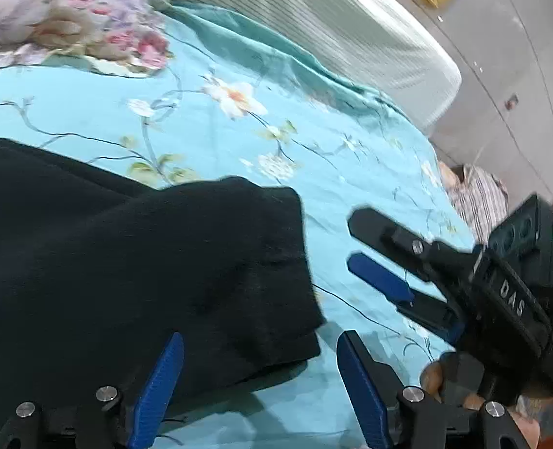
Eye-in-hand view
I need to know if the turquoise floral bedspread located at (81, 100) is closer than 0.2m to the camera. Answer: nope
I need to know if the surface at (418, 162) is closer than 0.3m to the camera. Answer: nope
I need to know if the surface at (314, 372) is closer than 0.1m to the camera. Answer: nope
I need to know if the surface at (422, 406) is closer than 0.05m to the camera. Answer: nope
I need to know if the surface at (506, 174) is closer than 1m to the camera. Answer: nope
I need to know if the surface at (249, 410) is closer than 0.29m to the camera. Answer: yep
